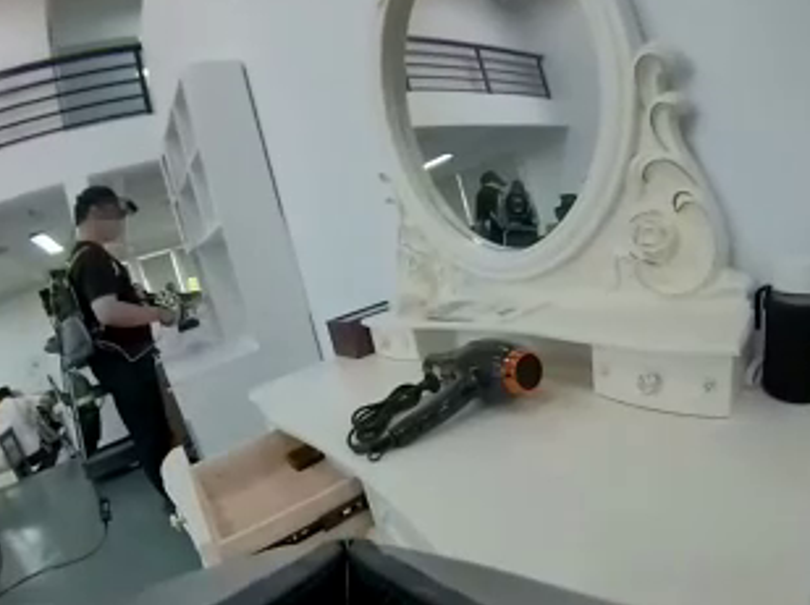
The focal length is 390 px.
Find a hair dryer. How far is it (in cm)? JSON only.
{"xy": [473, 375], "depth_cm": 50.9}
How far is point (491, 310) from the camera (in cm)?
65.2
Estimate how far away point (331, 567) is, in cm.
9.5
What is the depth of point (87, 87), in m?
2.855
